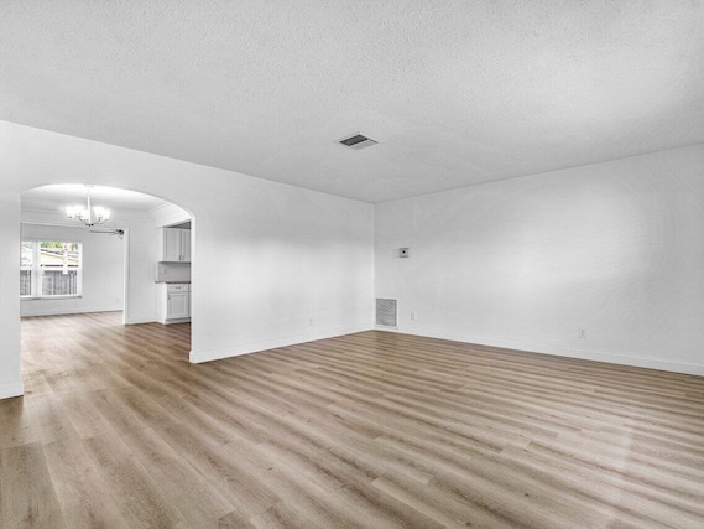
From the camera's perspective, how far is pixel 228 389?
12.0 ft

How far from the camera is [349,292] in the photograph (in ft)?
22.9

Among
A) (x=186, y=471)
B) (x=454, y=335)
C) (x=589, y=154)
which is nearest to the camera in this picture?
(x=186, y=471)

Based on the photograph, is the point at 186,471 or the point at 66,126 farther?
the point at 66,126

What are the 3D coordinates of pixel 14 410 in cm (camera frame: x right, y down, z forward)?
(-294, 127, 314)

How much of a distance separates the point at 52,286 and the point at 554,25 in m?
12.5

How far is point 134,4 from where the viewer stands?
190 centimetres

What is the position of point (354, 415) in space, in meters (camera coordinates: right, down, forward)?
(0.02, 1.26, 2.93)

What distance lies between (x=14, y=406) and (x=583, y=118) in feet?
19.2

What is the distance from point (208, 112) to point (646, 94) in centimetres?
369

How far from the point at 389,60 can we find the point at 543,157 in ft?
9.91

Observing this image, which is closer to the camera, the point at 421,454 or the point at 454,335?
the point at 421,454

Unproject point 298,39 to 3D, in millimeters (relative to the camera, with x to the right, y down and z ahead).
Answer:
(-323, -1378, 2161)

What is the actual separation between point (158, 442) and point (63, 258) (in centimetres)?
1030

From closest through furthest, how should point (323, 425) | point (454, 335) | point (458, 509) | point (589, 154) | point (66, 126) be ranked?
point (458, 509)
point (323, 425)
point (66, 126)
point (589, 154)
point (454, 335)

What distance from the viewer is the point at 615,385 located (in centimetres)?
359

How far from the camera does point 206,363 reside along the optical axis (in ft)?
15.5

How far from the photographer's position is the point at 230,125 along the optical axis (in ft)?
11.4

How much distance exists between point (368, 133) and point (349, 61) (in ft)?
4.14

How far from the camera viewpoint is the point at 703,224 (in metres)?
3.91

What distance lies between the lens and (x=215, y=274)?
5012mm

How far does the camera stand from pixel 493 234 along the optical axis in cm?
563

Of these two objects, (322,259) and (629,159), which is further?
(322,259)
